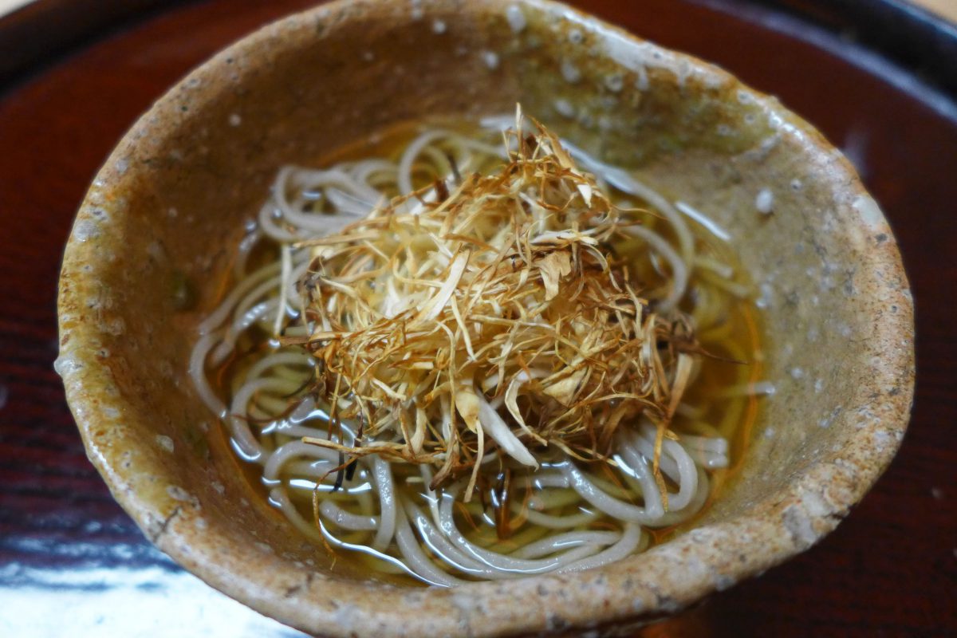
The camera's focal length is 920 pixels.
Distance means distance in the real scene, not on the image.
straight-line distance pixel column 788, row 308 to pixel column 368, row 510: 3 inches
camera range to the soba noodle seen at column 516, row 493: 5 inches
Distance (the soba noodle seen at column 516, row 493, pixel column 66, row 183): 4 inches
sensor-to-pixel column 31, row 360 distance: 6 inches
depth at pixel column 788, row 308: 6 inches
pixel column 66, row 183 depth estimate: 7 inches
